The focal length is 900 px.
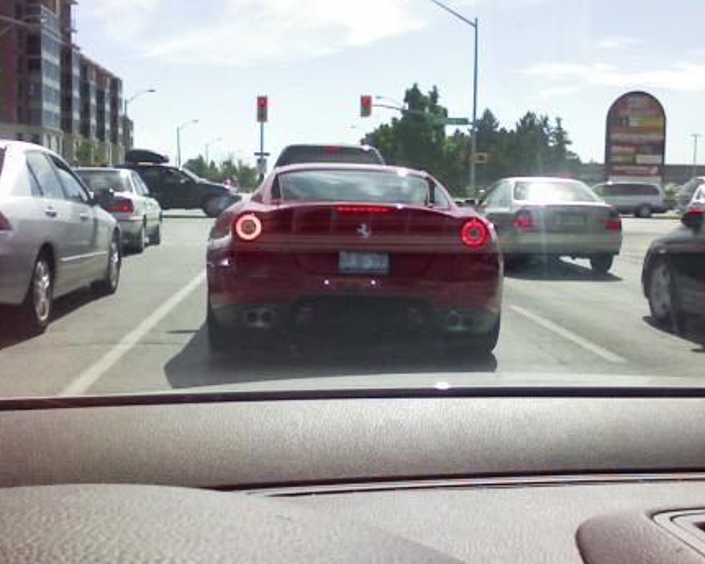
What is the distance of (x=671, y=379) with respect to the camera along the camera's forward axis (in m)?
3.44

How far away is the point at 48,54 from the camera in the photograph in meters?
78.0

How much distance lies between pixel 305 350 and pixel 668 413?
3.49 metres

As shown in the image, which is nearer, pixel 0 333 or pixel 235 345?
pixel 235 345

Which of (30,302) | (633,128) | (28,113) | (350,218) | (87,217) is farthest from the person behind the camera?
(28,113)

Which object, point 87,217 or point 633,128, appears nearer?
point 87,217

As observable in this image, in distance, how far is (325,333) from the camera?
6006 millimetres

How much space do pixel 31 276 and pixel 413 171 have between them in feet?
10.5

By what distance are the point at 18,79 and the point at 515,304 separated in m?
73.3

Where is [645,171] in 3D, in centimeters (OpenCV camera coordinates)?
(1736, -657, 5280)

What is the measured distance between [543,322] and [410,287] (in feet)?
9.44

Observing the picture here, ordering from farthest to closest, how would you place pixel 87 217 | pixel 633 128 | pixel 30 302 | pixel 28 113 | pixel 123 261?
pixel 28 113
pixel 633 128
pixel 123 261
pixel 87 217
pixel 30 302

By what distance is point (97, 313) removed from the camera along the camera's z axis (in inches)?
344

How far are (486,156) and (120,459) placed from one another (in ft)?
148

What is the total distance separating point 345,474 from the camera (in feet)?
8.51

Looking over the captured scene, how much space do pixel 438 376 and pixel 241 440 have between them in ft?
3.21

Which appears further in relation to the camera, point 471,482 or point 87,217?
point 87,217

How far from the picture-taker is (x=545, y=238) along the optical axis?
1357 centimetres

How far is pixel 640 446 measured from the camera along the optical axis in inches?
111

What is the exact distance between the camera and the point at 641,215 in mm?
43665

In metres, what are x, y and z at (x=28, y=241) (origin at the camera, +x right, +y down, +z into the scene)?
(-2.59, -0.32, 7.20)

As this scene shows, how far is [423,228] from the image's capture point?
5.86m

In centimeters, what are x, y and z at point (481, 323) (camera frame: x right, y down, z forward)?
(86, 28, 600)
